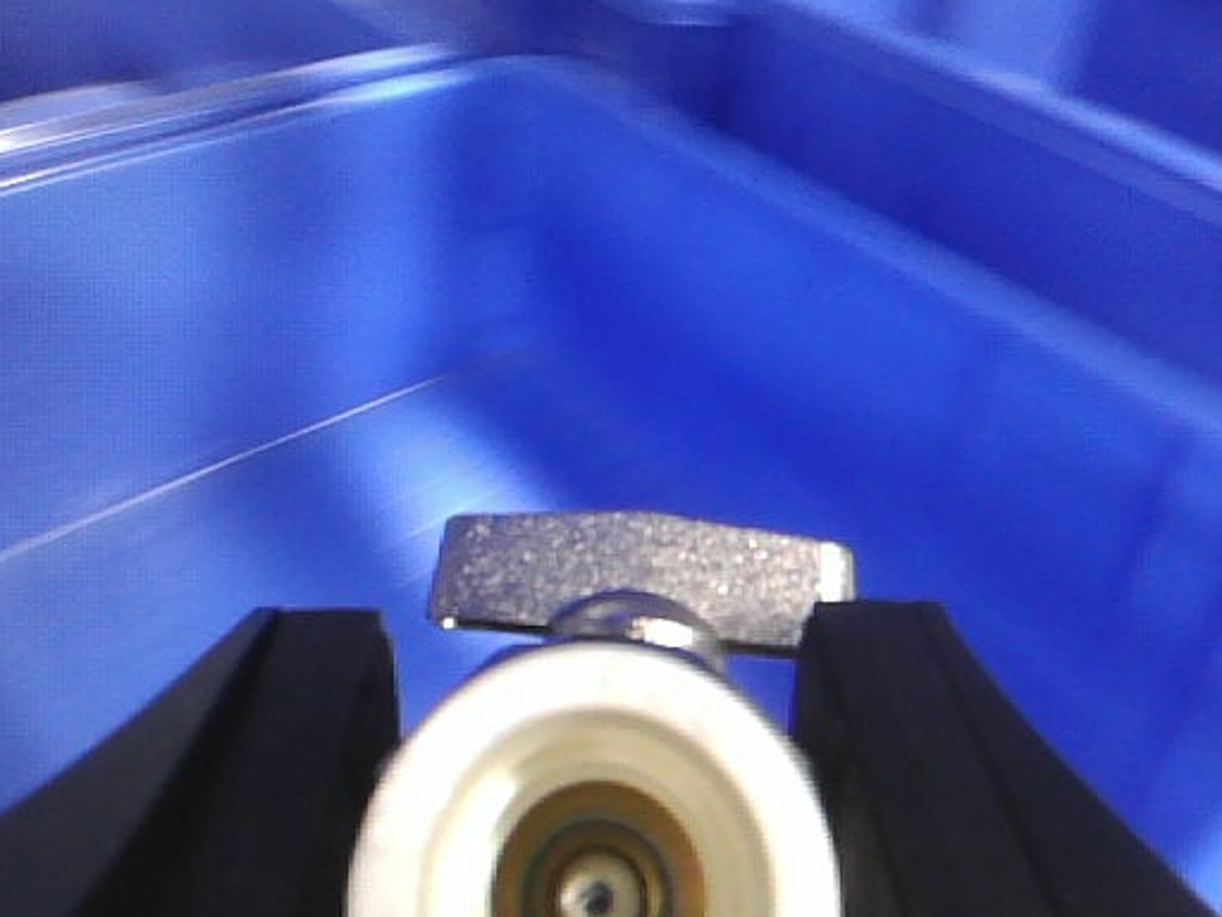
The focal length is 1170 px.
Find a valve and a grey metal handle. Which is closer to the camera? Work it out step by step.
Valve: pixel (590, 839), depth: about 9.0 cm
Grey metal handle: pixel (638, 571), depth: about 11.3 cm
Depths: 9.0 < 11.3
Closer to the camera: valve
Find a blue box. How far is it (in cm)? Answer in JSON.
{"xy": [196, 373], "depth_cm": 50.4}
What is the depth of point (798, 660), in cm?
10.9
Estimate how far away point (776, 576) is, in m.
0.113
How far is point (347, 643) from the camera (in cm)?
10.1
